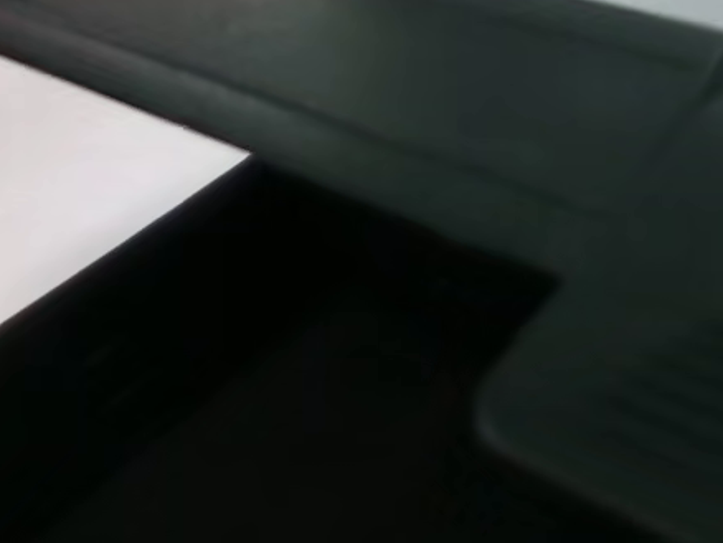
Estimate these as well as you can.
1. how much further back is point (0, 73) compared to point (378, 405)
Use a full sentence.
The offset in depth of point (0, 73) relative to point (378, 405) is 0.184m.
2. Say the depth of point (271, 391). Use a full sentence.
Point (271, 391) is at a depth of 0.385m.
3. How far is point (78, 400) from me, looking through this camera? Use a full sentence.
The camera is separated from point (78, 400) by 0.336m.
